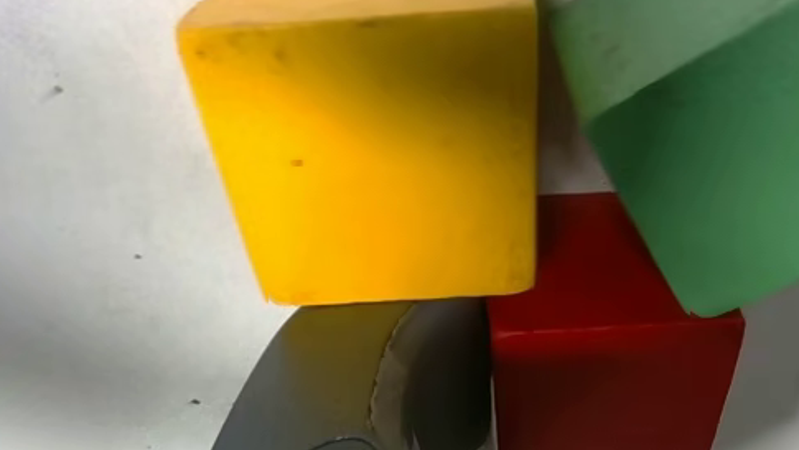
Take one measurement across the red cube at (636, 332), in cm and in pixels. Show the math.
True span: about 3.8 cm
Endpoints: (491, 340), (743, 327)
Apparent span = sqrt((743 - 491)^2 + (340 - 327)^2) = 252 px
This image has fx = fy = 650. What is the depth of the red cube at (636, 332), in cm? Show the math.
Distance from the camera = focal length * true span / apparent span = 650 * 3.8 / 252 = 9.8 cm
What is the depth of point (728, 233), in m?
0.088
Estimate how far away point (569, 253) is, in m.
0.111
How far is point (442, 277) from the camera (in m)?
0.092
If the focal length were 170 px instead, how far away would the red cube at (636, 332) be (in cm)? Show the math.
Distance from the camera = focal length * true span / apparent span = 170 * 3.8 / 252 = 2.6 cm
